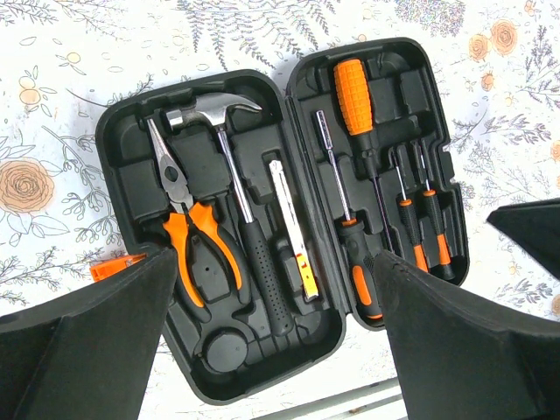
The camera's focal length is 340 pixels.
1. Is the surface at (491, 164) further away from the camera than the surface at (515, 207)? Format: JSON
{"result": true}
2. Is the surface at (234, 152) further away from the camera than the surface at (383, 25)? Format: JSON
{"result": false}
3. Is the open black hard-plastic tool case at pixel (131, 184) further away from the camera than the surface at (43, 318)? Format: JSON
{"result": true}
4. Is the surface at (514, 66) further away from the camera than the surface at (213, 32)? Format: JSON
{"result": true}
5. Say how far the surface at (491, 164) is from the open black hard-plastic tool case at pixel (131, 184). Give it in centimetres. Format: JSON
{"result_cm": 38.2}
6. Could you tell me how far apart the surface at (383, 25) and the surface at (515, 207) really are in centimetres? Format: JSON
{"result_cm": 21.1}
